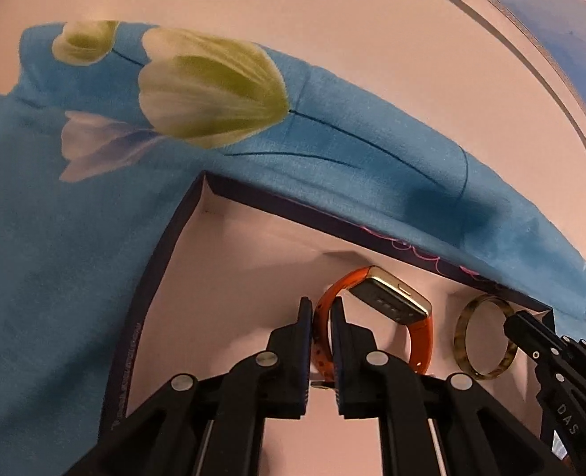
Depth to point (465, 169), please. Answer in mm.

Approximately 179 millimeters.

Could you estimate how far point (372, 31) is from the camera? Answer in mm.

It's 131 millimeters away.

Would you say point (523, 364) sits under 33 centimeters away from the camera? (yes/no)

Yes.

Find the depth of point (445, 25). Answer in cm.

Approximately 11.1 centimeters.

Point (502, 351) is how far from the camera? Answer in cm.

That's 15.3 centimeters.

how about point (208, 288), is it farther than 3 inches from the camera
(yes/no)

Yes.

